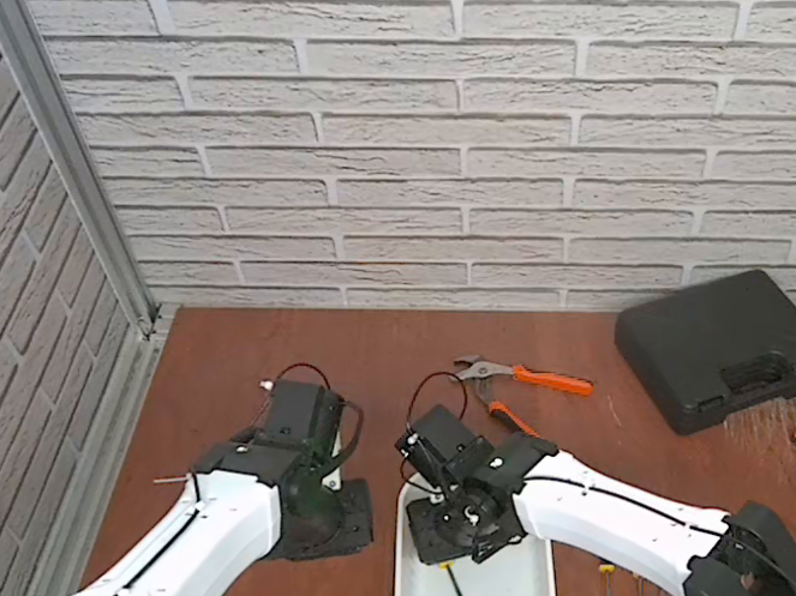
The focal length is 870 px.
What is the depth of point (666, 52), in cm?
97.3
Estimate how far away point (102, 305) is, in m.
1.172
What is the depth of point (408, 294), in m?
1.253
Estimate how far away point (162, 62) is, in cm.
98.1
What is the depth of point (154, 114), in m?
1.030
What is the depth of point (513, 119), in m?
1.036
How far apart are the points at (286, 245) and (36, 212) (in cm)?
30.0
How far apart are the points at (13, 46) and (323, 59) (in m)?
0.325
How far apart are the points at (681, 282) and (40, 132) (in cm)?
83.0
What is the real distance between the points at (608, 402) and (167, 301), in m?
0.653
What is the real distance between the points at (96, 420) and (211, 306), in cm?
22.3
